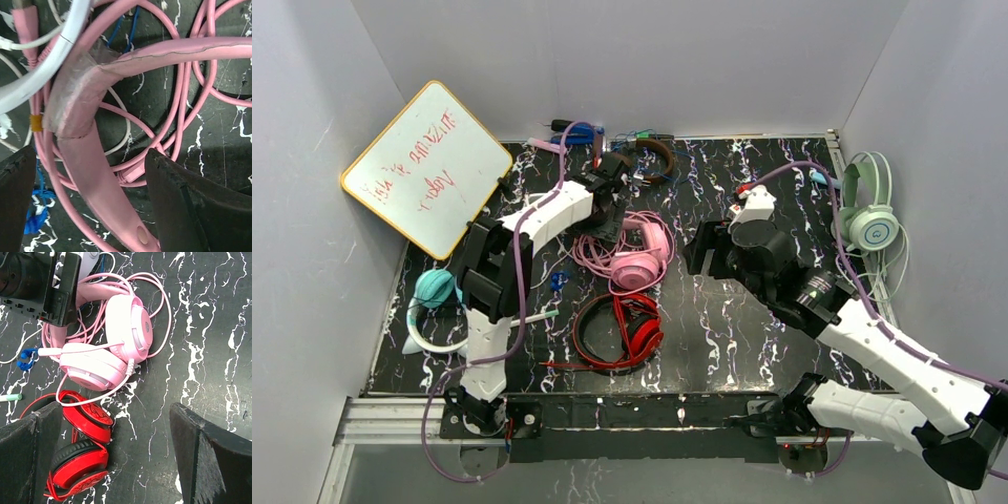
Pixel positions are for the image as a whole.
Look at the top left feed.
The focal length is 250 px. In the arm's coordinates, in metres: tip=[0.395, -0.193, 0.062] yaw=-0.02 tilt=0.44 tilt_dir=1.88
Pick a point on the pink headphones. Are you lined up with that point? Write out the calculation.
Pink headphones: pixel (83, 131)
Where the gripper would land: (89, 151)
Offset right in the image: about -0.003 m
Offset up in the image: about 0.013 m
Image right, in the arm's axes = (cos(yaw), sin(yaw)) = (cos(-0.02), sin(-0.02)) = (1.000, -0.020)
Image up, in the arm's axes = (-sin(yaw), cos(yaw)) = (0.020, 1.000)
Move = offset right * image right + offset up * image up = -0.003 * (1.000, -0.020) + 0.013 * (0.020, 1.000) = (-0.003, 0.013) m
Goal = tip + move = (0.395, -0.193) + (-0.003, 0.013) = (0.392, -0.180) m
Distance to move = sqrt((-0.003)^2 + 0.013^2) = 0.013 m
Lined up (within 0.02 m)? 0.013 < 0.02, so yes
